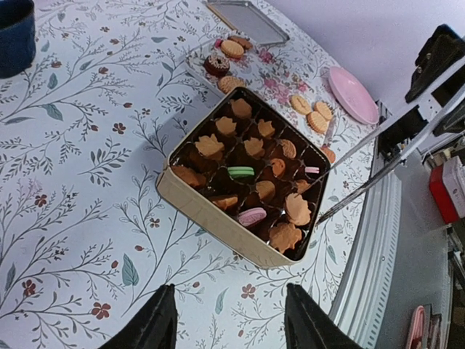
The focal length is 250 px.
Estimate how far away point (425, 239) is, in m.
0.525
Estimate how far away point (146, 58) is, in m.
0.349
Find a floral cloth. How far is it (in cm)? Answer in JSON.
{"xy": [107, 99], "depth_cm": 28.8}
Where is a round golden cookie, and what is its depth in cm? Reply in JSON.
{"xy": [299, 103], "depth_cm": 46.1}
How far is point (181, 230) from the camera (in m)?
0.263
